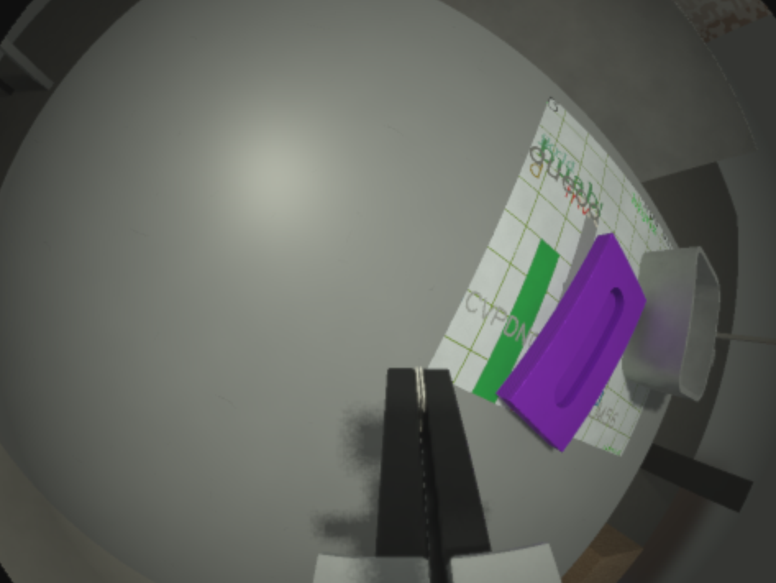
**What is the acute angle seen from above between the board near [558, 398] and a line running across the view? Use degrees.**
47 deg

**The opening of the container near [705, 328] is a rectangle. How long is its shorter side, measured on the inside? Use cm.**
10 cm

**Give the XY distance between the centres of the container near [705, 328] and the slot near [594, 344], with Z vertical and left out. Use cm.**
14 cm

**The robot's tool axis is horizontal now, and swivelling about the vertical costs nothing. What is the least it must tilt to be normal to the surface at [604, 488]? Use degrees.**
90 deg

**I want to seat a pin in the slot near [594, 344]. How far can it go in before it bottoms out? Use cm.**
1 cm

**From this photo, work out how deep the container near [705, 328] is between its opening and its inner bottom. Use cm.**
6 cm

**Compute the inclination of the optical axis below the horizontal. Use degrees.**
78 deg

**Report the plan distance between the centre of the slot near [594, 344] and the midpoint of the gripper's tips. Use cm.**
15 cm

